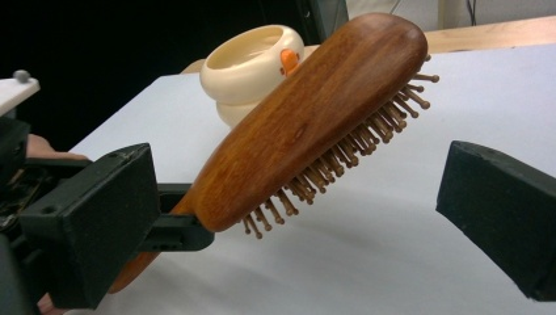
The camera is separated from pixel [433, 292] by 0.161 m.
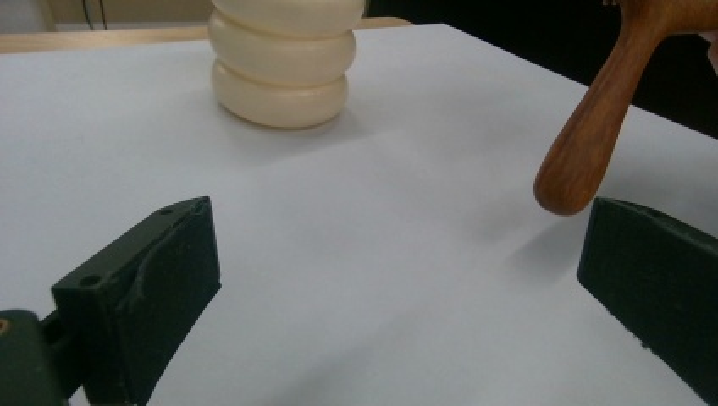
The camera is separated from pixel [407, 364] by 0.152 m.
